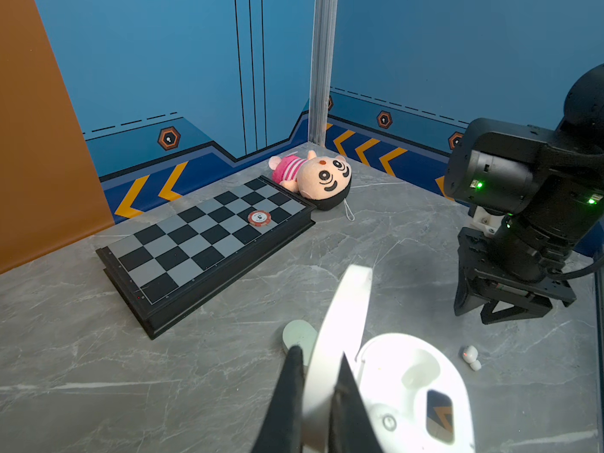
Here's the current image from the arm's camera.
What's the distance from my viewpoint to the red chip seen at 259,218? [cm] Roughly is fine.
It's about 51 centimetres away.

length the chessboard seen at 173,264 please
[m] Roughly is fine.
0.31 metres.

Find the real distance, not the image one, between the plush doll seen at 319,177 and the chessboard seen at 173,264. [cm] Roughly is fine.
I'd say 29 centimetres.

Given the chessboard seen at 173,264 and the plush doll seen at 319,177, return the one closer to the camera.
The nearer one is the chessboard.

